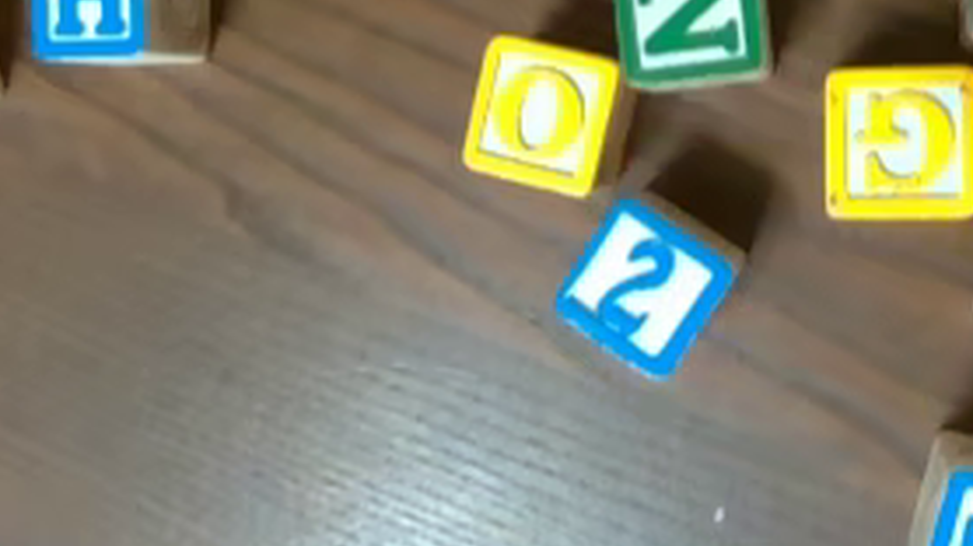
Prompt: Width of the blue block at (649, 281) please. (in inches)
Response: 1.2

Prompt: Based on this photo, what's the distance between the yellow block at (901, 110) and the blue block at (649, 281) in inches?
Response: 2.4

